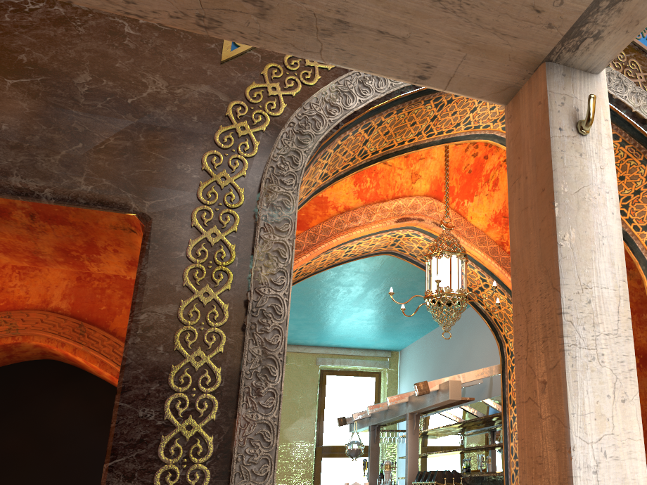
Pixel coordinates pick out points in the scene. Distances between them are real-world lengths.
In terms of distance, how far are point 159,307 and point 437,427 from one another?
28.1 feet

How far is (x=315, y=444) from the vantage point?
548 inches

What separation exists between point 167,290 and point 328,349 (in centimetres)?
1149

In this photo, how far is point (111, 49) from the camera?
3.82 metres

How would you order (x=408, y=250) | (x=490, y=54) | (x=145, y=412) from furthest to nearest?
1. (x=408, y=250)
2. (x=145, y=412)
3. (x=490, y=54)

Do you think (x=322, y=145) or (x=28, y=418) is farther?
(x=28, y=418)

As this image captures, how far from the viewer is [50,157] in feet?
11.6

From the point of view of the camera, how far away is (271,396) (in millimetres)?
3188

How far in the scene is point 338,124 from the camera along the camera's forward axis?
3.95m

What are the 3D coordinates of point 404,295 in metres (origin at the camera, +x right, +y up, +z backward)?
(1.42, -0.93, -10.49)

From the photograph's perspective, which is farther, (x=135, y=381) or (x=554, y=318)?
(x=135, y=381)

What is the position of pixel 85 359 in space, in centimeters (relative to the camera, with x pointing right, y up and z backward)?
(-218, -112, -625)

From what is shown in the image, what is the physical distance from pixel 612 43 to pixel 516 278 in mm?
696

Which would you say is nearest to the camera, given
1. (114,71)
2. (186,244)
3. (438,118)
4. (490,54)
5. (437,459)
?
(490,54)

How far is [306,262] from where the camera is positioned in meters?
7.27

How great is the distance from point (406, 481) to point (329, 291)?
135 inches

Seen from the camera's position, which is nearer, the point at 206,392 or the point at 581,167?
the point at 581,167

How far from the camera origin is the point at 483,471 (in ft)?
30.8

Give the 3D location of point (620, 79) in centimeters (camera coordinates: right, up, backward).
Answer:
(235, 134, -455)

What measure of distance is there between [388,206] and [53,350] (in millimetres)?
3708

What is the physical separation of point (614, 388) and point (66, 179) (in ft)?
9.91

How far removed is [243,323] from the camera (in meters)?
3.39

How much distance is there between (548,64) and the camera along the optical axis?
165cm
